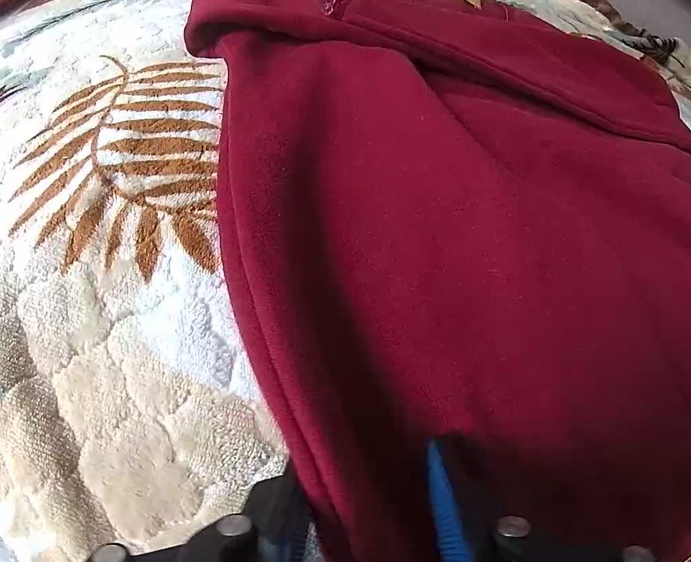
dark red sweater pixel	(x=479, y=229)
dist the spot at (x=480, y=239) to the spot at (x=644, y=131) (cm)	24.5
viewer distance to the leaf-patterned blanket near (x=33, y=283) (cm)	12.2
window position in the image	No window in view.
